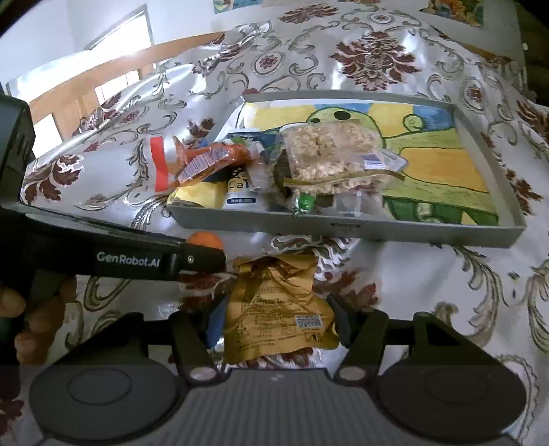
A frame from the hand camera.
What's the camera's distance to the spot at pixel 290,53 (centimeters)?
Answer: 40.3cm
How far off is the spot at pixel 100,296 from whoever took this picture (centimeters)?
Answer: 17.0cm
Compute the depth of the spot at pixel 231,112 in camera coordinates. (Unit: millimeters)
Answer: 349mm
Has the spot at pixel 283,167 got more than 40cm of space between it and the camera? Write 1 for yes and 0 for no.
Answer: 0
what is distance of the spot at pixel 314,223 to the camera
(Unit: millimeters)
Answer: 207mm
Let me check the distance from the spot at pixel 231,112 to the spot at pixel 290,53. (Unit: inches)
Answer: 8.1in
